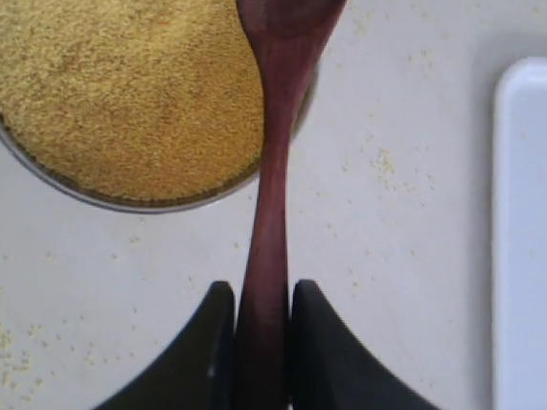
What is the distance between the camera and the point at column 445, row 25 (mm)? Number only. 301
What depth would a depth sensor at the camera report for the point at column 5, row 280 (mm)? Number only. 233
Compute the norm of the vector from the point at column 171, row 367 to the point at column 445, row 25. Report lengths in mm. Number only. 292
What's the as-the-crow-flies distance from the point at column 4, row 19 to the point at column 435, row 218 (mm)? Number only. 252
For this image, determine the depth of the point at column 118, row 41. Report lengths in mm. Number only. 204
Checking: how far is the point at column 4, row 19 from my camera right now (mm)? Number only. 183
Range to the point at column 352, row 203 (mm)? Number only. 285
